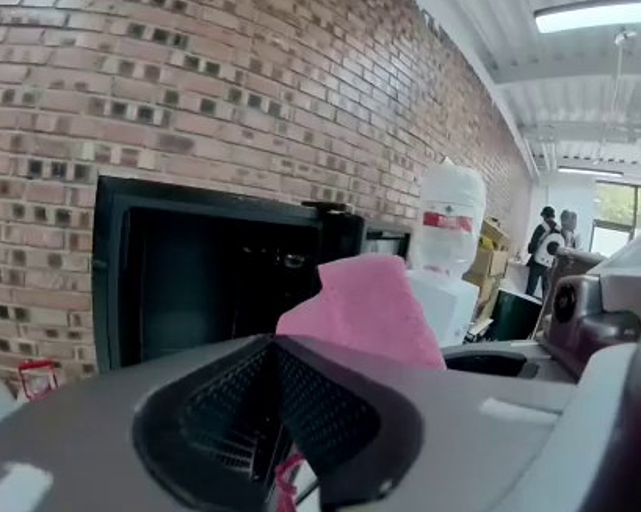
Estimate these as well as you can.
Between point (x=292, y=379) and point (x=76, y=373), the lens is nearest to point (x=292, y=379).
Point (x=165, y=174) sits 20.1 inches from the camera.
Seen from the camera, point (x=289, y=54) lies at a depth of 24.4 inches.
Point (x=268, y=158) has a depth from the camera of 27.0 inches.
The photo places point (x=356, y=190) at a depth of 37.8 inches.
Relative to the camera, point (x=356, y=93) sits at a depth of 32.9 inches.
